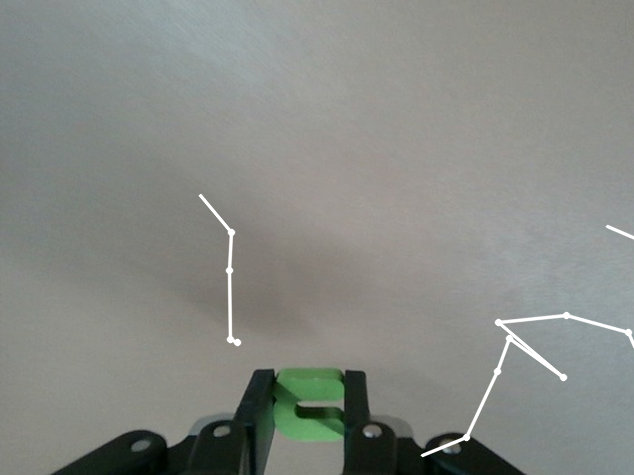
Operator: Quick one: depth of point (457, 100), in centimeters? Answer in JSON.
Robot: {"estimate_cm": 19.2}
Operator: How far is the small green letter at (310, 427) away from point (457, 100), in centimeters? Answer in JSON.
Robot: {"estimate_cm": 14.4}
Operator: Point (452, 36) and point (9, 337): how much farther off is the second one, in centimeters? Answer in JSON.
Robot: {"estimate_cm": 4.2}
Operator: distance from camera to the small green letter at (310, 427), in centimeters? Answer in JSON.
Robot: {"estimate_cm": 15.1}
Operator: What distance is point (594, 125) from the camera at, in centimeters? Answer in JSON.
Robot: {"estimate_cm": 18.7}
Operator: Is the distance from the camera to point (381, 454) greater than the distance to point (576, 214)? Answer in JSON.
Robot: {"estimate": false}
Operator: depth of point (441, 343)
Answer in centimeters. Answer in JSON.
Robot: {"estimate_cm": 20.8}
